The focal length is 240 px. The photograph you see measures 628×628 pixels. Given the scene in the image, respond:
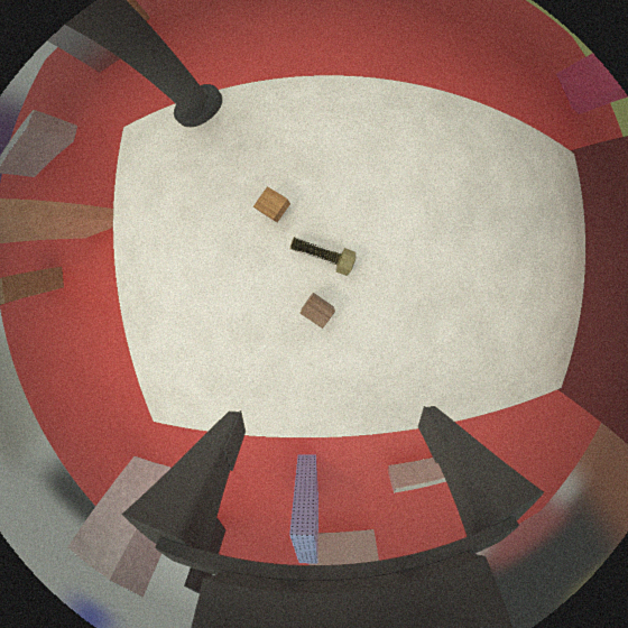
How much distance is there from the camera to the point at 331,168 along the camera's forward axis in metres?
0.302

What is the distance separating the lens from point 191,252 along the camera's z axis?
1.098 feet

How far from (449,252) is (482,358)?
21.5cm

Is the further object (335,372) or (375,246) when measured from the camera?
(335,372)

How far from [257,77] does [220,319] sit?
132.0 cm

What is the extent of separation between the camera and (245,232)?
0.327 m

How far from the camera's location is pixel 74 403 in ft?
4.363

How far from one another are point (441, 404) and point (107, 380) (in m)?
1.970

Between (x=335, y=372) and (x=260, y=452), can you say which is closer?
(x=335, y=372)

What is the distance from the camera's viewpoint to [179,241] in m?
0.330

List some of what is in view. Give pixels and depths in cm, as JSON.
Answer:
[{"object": "block", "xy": [317, 310], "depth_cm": 31.8}, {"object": "cube", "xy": [271, 204], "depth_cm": 28.6}, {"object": "bolt", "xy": [340, 259], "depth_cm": 31.0}]

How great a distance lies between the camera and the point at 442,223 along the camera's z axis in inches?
12.45

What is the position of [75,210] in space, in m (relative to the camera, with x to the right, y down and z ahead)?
(-1.038, -0.452, 0.586)

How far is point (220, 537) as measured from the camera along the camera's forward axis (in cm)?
147.9

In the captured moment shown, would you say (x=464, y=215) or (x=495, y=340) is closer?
(x=464, y=215)

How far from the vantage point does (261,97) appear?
26.9 cm

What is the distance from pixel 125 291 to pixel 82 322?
1.510 metres

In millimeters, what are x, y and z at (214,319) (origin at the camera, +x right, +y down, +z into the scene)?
(-160, 8, 360)
